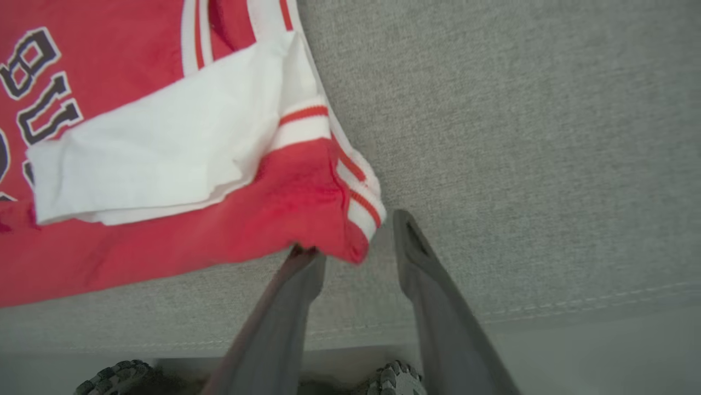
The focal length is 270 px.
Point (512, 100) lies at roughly 10.4 cm from the camera.
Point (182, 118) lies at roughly 12.8 cm from the camera.
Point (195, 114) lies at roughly 12.6 cm from the camera.
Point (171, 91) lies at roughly 12.9 cm from the camera.
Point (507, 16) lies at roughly 10.4 cm from the camera.
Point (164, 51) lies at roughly 13.1 cm from the camera.
